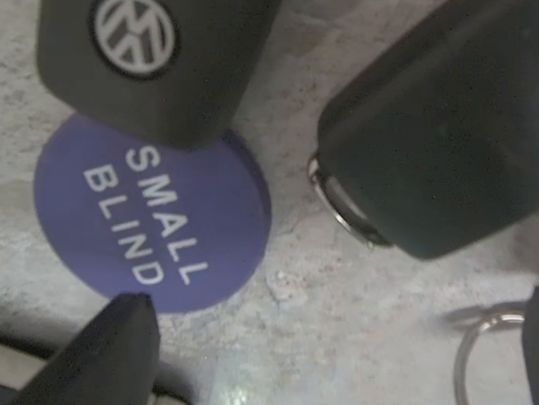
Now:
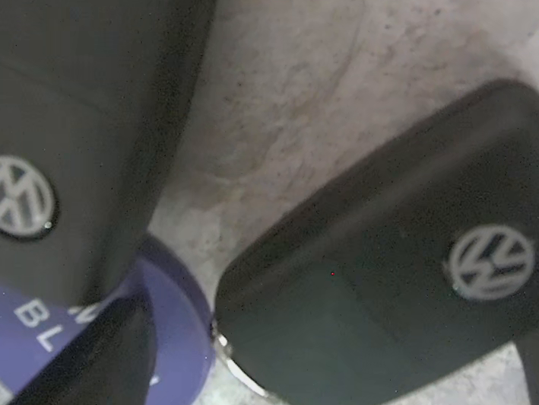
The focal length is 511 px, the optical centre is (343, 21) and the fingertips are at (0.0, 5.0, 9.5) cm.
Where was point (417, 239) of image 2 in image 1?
out of view
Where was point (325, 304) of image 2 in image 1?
[440, 118]
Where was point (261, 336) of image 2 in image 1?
[369, 162]
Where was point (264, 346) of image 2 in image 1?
[372, 174]
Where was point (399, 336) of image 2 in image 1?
[517, 146]
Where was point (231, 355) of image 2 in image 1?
[336, 190]
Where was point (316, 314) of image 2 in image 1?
[430, 130]
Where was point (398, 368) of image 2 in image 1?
[514, 186]
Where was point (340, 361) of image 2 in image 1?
[452, 183]
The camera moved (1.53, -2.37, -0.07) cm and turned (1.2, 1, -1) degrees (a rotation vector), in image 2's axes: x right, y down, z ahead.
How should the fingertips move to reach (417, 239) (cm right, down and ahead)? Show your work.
Match in image 1: out of view, so can't triangulate
Estimated depth ≈ 7.1 cm
Right of the camera ≈ 1.0 cm
Down from the camera ≈ 2.8 cm
From the fingertips = (right, down, depth) − fingertips = (1.0, 2.8, 7.1) − (0.0, 5.0, 9.5) = (1.0, -2.2, -2.4) cm
Between the fingers? no
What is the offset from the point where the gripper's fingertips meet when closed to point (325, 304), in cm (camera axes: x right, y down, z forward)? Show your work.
Match in image 1: (440, 118)
Lens distortion: small
With the camera's turn undone = (440, 118) rotated by (-1.2, -1, 1) degrees = (429, 130)
Shift in y = 130 − 304 = -174 px
Pixels from centre = 130 − 21 = 109 px
Depth = (focal length × move down − pixels from centre × move ahead) ÷ shift = (511 × (-2.37) − 109 × (-0.07)) ÷ (-174) = (-1211.07 − (-7.63)) ÷ (-174) = -1203.44 ÷ (-174) = 6.9 cm
Right of the camera ≈ -0.2 cm
Down from the camera ≈ 3.6 cm
From the fingertips = (right, down, depth) − fingertips = (-0.2, 3.6, 6.9) − (0.0, 5.0, 9.5) = (-0.2, -1.4, -2.6) cm
Between the fingers? no
